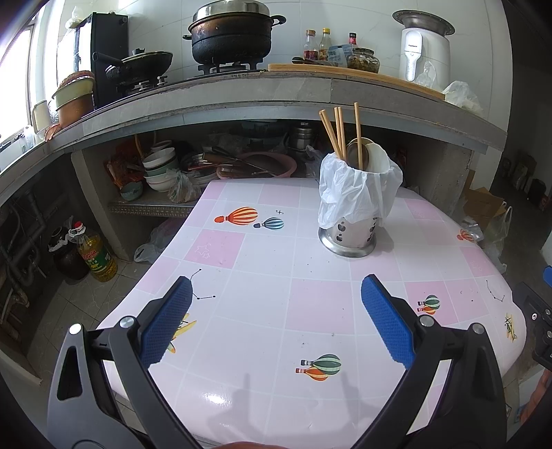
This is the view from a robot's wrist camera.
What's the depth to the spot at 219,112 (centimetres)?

About 46.4 cm

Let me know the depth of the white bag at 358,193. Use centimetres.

About 28.8 cm

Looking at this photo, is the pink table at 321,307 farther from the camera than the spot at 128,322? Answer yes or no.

Yes

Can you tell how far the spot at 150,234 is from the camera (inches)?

About 43.0 in

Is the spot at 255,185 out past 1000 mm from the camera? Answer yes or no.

No

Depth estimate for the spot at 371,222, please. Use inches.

About 13.3 in

